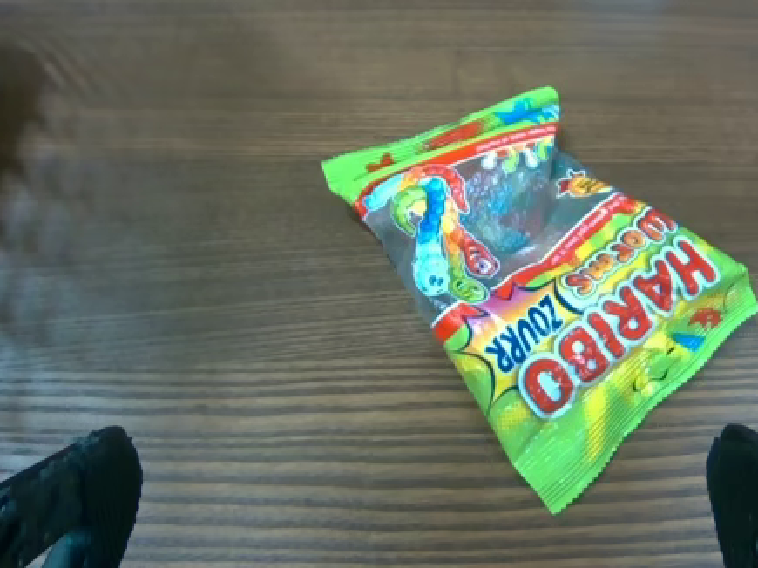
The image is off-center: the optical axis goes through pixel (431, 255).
### position of the green-and-red packet wrt camera, x forward, y left, z up, units millimeters?
(241, -65, -19)

